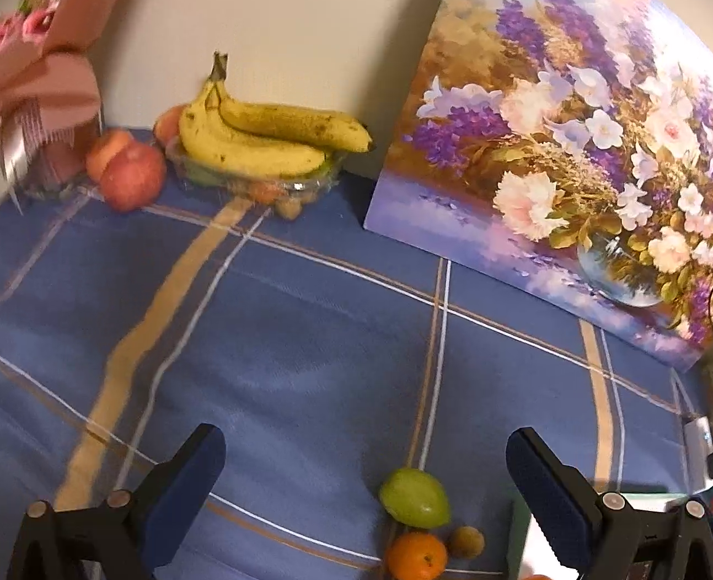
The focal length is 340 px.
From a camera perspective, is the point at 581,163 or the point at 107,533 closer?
the point at 107,533

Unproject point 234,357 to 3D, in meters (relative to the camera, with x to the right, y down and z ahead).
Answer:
(-0.091, 0.049, 0.238)

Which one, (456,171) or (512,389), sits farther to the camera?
(456,171)

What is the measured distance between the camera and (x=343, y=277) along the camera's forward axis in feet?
1.008

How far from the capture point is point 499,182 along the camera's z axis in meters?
0.296

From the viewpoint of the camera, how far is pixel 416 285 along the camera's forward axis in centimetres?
32.1

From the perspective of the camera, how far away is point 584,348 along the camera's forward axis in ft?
1.079

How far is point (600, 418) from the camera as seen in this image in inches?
10.61

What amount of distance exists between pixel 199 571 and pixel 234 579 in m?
0.023

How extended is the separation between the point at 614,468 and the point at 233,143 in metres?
0.515

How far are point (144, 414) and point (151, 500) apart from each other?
173 mm

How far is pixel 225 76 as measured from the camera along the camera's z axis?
1.011 feet

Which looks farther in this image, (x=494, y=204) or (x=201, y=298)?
(x=494, y=204)

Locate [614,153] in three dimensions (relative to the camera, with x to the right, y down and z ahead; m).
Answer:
(0.250, -0.143, 0.242)

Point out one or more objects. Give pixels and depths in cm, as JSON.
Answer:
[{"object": "blue plaid cloth", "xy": [301, 335], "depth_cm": 26.2}, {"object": "green fruit", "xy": [413, 496], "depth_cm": 17.7}]

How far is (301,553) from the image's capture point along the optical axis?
0.544ft

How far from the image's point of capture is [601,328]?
360 millimetres

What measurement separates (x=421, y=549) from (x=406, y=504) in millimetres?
32
